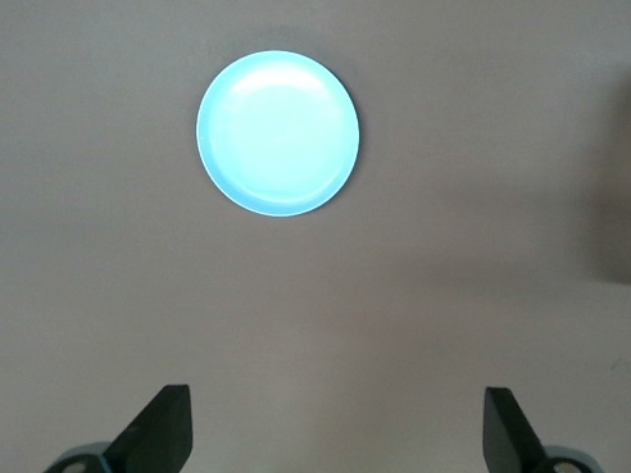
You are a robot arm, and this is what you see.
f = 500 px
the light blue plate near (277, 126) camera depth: 57.5 cm
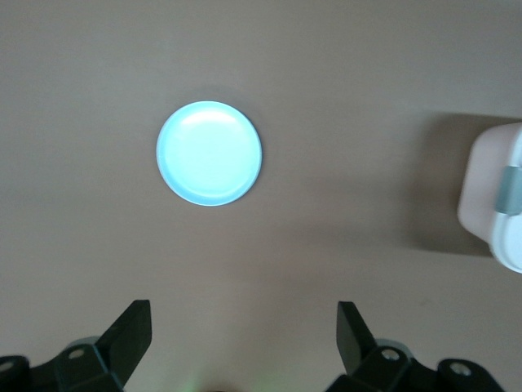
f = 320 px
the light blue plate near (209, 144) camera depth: 57.3 cm
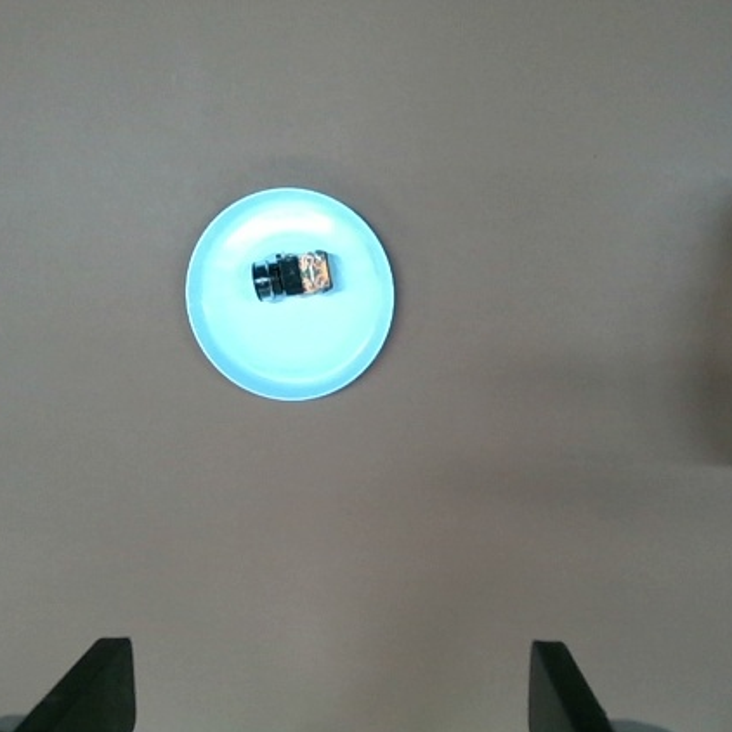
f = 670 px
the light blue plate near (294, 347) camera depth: 62.1 cm
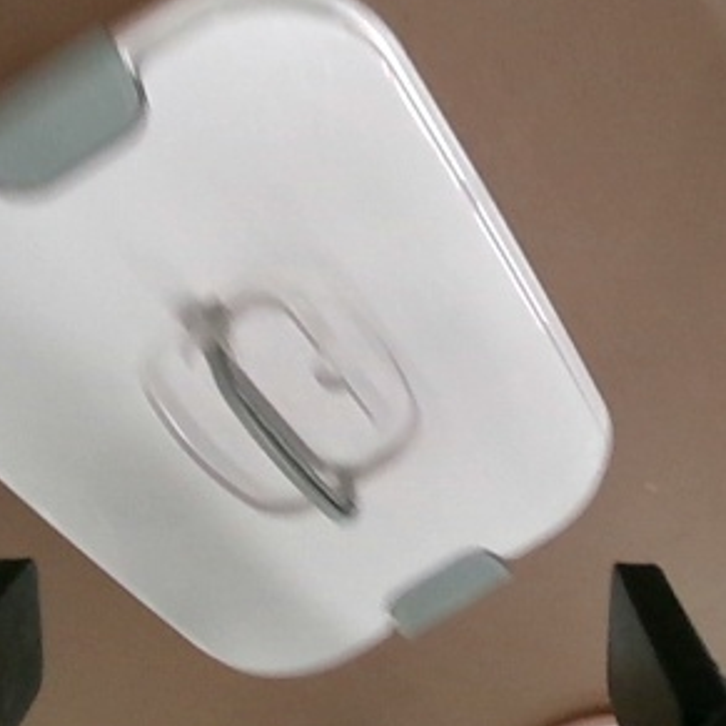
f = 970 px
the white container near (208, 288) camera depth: 38.7 cm
